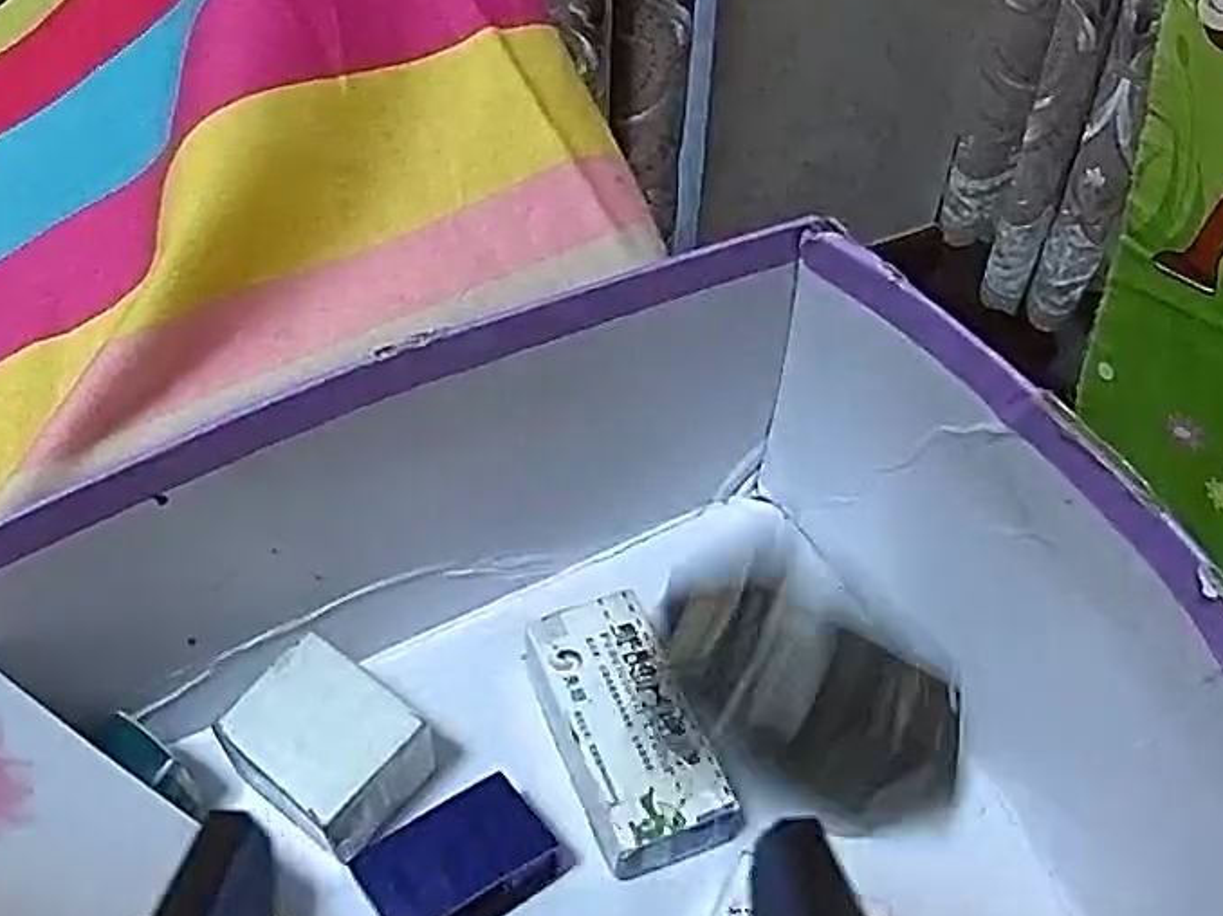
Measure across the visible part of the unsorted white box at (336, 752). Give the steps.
Actual size ≈ 5.1 cm
Opposite edges: (256, 679), (399, 809)
Size in the image = √((399 − 256)² + (809 − 679)²) = 193 px
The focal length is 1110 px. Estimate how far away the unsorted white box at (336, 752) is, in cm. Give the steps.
Distance = focal length × actual size ÷ size in the image = 1110 × 5.1 ÷ 193 = 29.3 cm
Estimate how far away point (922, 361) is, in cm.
26.1
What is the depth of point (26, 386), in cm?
25.4
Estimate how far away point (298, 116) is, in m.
0.248
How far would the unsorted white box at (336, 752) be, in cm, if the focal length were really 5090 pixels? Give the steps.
Distance = focal length × actual size ÷ size in the image = 5090 × 5.1 ÷ 193 = 134.5 cm
